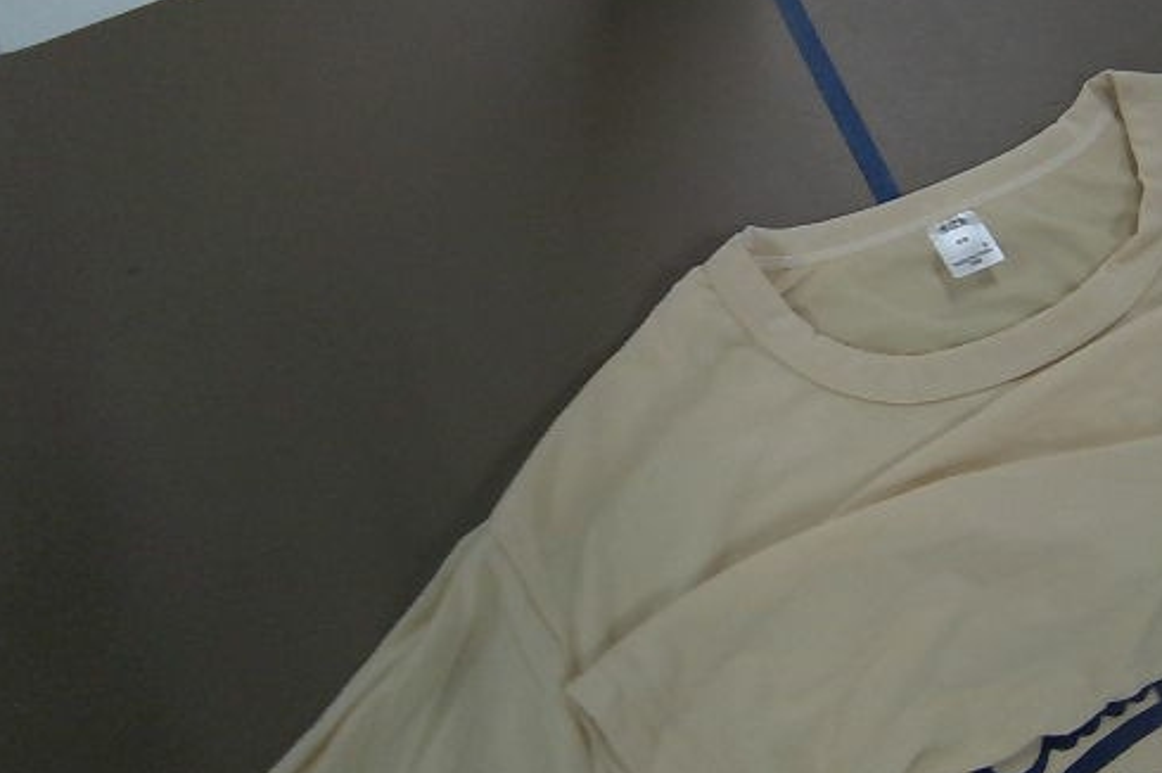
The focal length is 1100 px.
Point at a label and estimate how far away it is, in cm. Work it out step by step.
Pixel: (963, 240)
Edges: (940, 257), (991, 231)
Apparent span = √((991 − 940)² + (257 − 231)²) = 57 px
True span ≈ 2.2 cm
Depth = focal length × true span / apparent span = 1100 × 2.2 / 57 = 42.5 cm
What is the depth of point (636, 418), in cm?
39.4
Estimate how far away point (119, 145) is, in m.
0.438
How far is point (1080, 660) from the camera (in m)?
0.363
